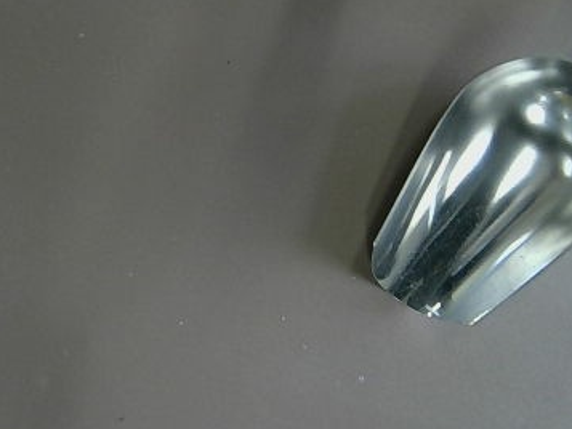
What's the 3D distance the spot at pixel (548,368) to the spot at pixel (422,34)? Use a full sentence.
The real-world distance between the spot at pixel (548,368) and the spot at pixel (422,34) is approximately 0.195 meters.

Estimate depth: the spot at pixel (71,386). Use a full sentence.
The estimated depth of the spot at pixel (71,386) from the camera is 0.377 meters.

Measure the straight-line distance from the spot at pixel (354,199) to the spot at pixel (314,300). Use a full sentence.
The spot at pixel (354,199) and the spot at pixel (314,300) are 0.058 meters apart.

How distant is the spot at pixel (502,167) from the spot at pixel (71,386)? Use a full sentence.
In the real scene, the spot at pixel (71,386) and the spot at pixel (502,167) are separated by 0.247 meters, point to point.

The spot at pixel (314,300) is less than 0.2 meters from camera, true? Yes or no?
no

